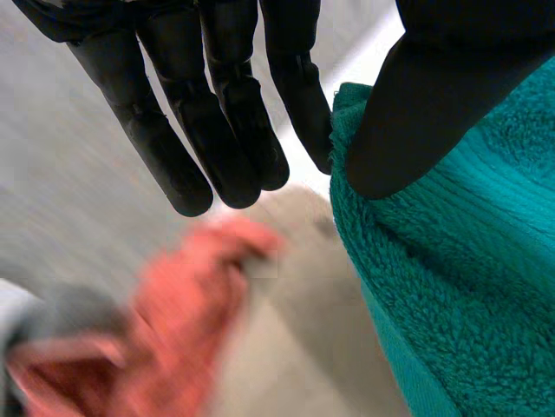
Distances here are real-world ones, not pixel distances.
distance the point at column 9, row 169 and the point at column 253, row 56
about 42.8 centimeters
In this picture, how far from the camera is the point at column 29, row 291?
about 56.7 centimeters
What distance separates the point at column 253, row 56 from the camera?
about 59.3 centimeters
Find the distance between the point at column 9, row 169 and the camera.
about 51.0 centimeters
